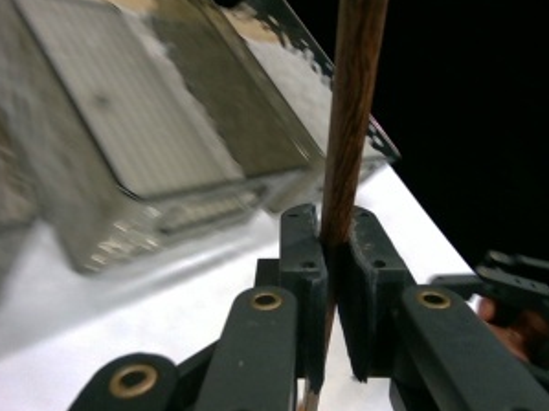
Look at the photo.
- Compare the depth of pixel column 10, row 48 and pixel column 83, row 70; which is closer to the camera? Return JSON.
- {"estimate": "pixel column 10, row 48"}
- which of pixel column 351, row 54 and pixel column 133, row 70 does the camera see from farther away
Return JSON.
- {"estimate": "pixel column 133, row 70"}
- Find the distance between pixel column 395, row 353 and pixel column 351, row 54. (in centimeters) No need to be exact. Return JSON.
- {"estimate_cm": 5}
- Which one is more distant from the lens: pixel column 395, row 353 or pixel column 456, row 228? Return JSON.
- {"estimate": "pixel column 456, row 228"}
